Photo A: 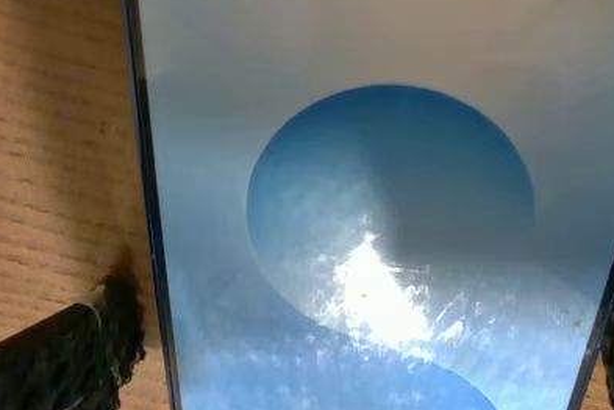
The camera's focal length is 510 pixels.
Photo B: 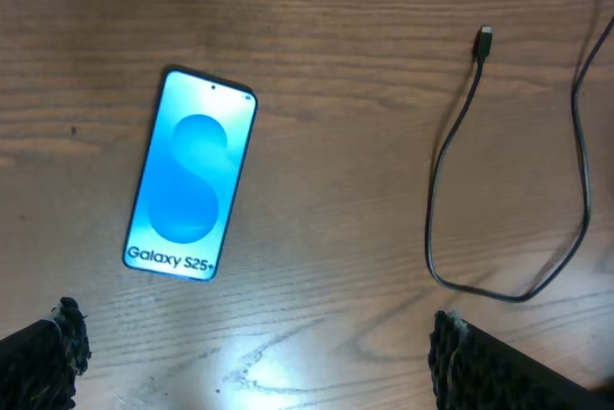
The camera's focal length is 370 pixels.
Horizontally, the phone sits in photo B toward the left.
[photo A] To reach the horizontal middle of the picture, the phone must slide left.
